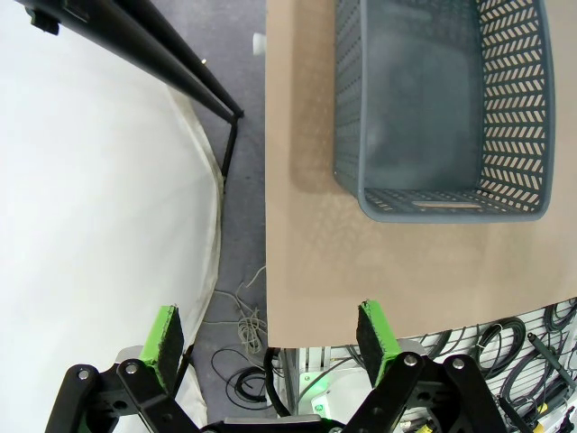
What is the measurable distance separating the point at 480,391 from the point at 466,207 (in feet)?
0.852

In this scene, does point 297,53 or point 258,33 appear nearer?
point 297,53

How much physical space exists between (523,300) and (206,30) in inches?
51.12

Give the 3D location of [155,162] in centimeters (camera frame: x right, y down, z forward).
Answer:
(-28.6, -11.7, 66.1)

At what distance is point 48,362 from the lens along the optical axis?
0.290m

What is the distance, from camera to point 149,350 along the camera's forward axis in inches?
3.95

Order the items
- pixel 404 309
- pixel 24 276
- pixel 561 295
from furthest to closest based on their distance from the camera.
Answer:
pixel 561 295 → pixel 404 309 → pixel 24 276

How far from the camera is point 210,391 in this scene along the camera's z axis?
55.51 inches

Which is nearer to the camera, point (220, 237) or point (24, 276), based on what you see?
point (24, 276)

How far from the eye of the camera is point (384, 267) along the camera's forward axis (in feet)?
1.297

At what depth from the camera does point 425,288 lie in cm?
40.9

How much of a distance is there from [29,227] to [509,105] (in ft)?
1.841

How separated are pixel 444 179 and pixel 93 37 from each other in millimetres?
386

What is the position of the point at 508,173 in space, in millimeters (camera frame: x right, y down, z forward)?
(258, -51, 320)

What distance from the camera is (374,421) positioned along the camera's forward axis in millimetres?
73

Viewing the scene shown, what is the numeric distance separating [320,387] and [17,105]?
25.99 inches

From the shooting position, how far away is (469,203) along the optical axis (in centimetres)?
30.9

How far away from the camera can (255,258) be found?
4.315ft

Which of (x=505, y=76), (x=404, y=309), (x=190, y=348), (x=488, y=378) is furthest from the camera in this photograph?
(x=190, y=348)

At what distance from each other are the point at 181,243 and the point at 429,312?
25.09 inches

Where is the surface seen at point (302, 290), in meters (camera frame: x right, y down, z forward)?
(0.017, 0.088, 0.391)

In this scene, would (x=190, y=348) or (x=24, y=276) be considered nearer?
(x=24, y=276)

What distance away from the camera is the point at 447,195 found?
35.1cm
